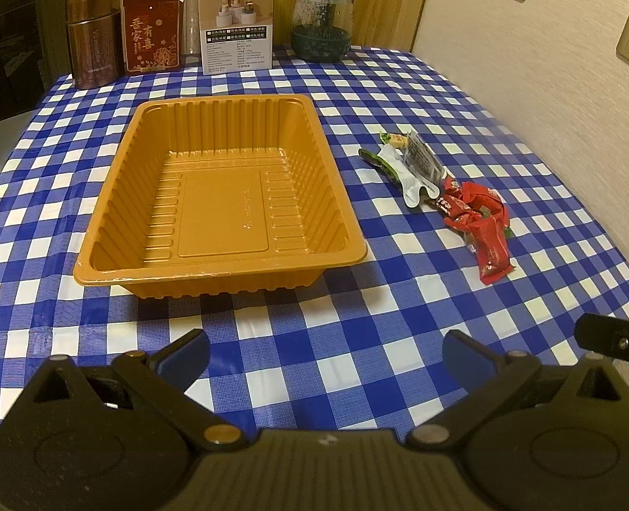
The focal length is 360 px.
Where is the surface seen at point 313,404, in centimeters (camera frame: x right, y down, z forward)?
(-0.1, 10.8, 24.1)

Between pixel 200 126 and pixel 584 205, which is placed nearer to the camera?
pixel 200 126

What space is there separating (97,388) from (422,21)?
95.5cm

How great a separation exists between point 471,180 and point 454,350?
38.3cm

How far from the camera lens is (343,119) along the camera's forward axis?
50.7cm

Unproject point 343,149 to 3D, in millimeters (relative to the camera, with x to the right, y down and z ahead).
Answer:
(38, -139, 452)

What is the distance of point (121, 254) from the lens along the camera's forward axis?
0.27 m

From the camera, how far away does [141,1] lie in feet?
1.48

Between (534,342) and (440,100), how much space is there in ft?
1.65

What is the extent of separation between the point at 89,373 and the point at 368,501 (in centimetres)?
7.7

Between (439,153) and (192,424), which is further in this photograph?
(439,153)

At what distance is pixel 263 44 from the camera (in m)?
0.57

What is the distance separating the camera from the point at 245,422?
0.741ft

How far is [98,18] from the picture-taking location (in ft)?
1.44

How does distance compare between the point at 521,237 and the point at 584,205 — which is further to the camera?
the point at 584,205

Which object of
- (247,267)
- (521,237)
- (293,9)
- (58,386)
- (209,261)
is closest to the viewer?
(58,386)

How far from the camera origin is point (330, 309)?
294mm

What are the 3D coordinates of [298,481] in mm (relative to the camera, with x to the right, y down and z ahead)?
(-3, 37, 49)

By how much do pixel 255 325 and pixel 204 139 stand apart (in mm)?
257

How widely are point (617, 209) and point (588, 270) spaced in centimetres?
14.1

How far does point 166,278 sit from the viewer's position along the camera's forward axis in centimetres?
22.5

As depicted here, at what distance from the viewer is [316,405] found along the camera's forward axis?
0.24 m

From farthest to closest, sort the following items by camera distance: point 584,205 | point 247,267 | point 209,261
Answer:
point 584,205
point 209,261
point 247,267
